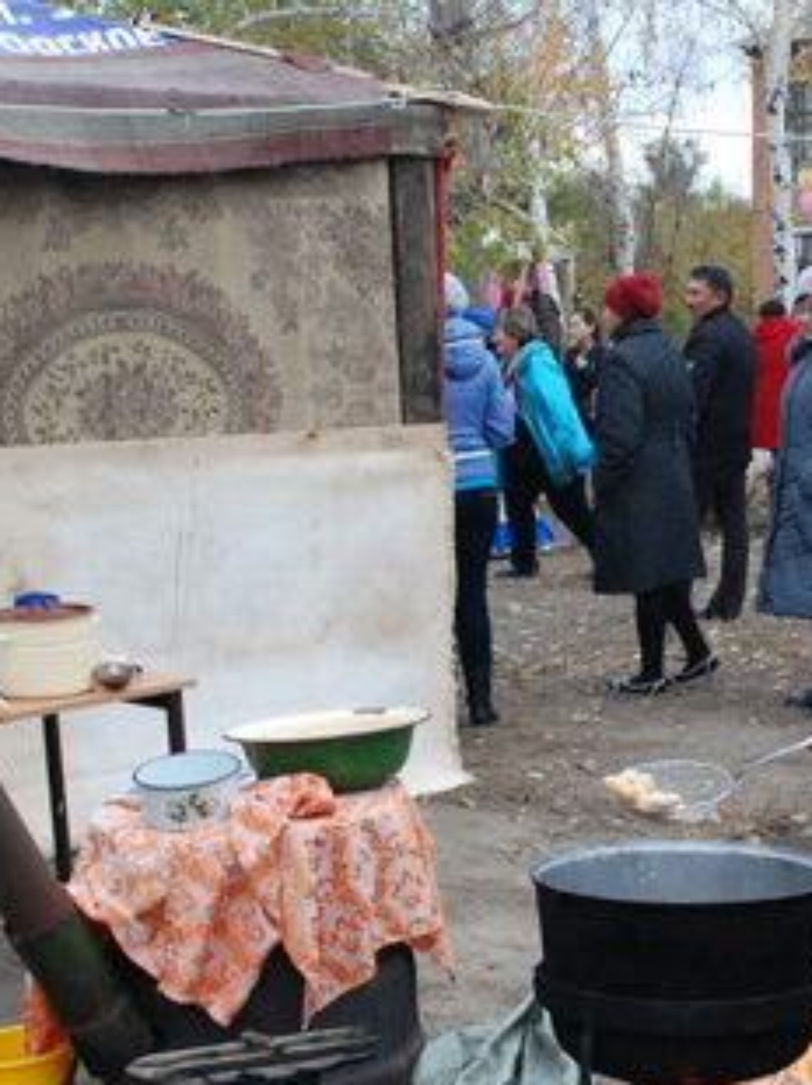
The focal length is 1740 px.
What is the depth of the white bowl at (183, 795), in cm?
390.0
